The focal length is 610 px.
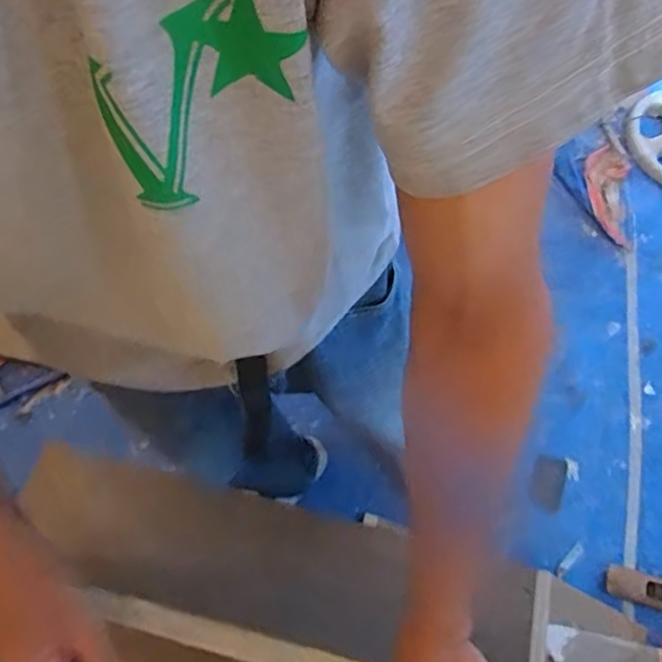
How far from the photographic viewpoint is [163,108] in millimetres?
186

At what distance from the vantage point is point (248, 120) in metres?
0.205

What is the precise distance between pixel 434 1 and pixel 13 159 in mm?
155

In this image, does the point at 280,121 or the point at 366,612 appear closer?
the point at 280,121

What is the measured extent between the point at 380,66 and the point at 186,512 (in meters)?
0.818

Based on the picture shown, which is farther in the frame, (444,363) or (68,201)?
(444,363)

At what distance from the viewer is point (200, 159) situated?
0.211 metres

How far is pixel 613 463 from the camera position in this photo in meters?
1.323

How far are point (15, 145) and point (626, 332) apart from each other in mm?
1480

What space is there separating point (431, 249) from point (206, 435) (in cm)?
53.9

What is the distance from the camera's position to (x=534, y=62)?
19.5cm

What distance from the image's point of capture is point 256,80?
0.621 ft

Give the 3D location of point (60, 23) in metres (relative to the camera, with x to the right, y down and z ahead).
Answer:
(-0.079, -0.090, 0.174)

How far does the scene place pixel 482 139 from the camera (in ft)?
0.690

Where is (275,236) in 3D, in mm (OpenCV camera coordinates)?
(-24, -42, 269)

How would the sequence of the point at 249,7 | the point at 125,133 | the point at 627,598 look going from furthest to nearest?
1. the point at 627,598
2. the point at 125,133
3. the point at 249,7

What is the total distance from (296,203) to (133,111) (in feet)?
0.270

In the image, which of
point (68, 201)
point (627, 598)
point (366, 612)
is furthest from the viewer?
point (627, 598)

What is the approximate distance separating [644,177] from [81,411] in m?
1.590

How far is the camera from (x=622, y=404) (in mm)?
1377

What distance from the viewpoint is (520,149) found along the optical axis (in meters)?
0.216

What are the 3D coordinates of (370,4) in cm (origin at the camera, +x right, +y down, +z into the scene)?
(1.1, -8.9, 15.8)

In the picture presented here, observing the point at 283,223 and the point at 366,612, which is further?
the point at 366,612
